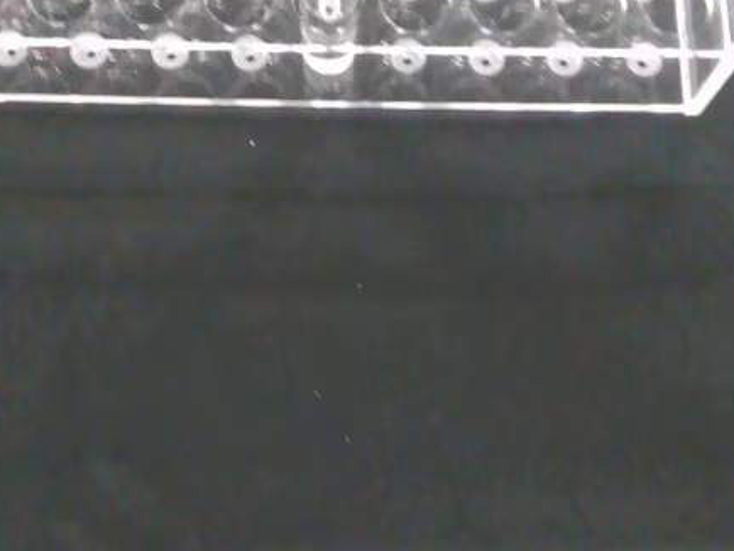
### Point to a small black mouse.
Not in this picture

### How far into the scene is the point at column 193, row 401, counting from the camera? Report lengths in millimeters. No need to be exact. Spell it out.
Two hundred eighty-seven millimetres

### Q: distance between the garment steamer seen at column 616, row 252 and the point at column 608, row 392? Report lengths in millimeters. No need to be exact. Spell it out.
Not in frame

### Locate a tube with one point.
column 323, row 5

